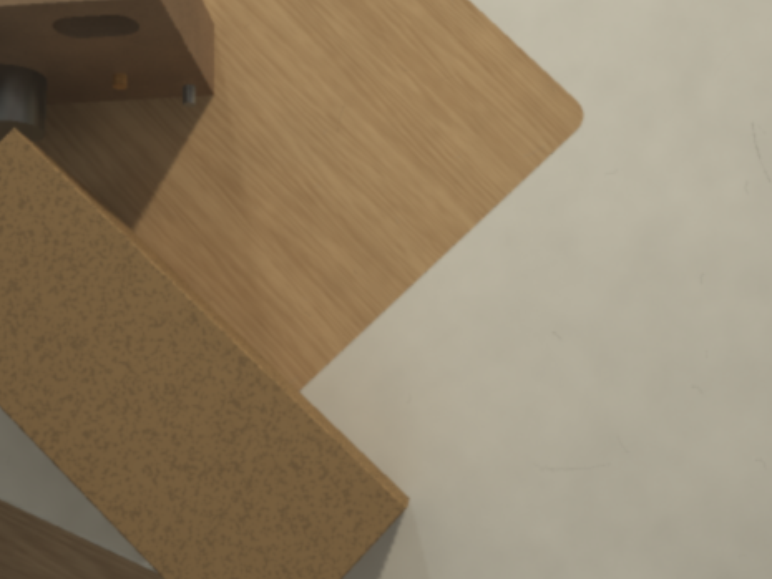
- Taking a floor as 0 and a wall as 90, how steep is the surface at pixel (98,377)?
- 0°
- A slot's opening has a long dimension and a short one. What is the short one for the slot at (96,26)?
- 2 cm
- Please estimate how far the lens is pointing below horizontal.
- 80°
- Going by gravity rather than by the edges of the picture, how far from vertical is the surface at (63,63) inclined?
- 0°
